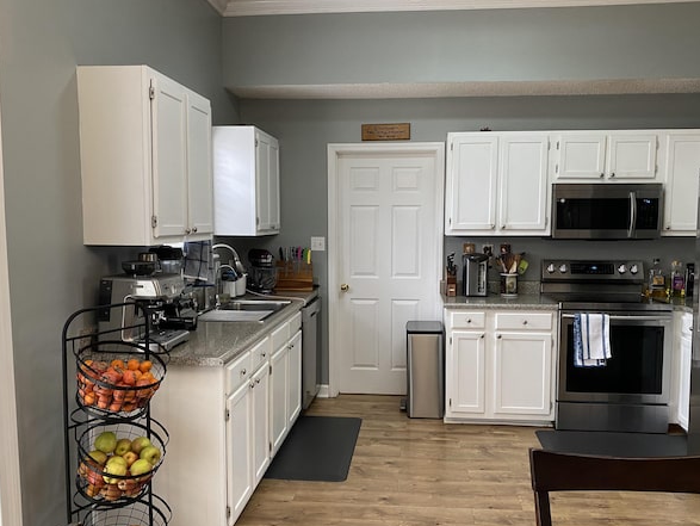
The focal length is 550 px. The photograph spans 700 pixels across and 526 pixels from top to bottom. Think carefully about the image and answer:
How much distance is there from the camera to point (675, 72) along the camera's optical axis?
380 centimetres

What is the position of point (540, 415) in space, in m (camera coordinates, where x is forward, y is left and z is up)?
(3.98, -1.38, -1.11)

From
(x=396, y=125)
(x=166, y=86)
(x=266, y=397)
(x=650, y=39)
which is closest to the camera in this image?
(x=166, y=86)

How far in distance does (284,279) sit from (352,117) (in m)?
1.45

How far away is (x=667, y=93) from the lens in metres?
4.23

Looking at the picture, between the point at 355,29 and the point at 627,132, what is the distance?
2.13 meters

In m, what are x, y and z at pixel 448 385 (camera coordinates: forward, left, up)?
(4.02, -0.72, -0.90)

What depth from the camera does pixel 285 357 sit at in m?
3.53

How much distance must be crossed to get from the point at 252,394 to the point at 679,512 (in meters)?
2.32

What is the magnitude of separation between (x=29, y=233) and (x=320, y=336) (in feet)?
9.67

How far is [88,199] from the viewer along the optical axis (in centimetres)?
235

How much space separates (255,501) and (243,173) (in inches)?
82.9

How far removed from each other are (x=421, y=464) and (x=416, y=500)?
440 millimetres

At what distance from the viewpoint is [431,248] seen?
4629mm

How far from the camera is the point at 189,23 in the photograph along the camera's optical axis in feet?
11.5

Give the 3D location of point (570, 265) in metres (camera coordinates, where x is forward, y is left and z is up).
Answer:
(4.34, -1.74, -0.02)

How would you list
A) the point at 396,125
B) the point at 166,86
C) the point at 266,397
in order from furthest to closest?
the point at 396,125
the point at 266,397
the point at 166,86

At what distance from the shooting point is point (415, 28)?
3.97 metres

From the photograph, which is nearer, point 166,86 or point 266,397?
point 166,86

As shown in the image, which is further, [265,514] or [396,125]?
[396,125]

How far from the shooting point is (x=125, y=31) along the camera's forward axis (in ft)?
8.94

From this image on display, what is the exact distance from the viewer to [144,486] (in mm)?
2112

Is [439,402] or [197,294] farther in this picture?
[439,402]
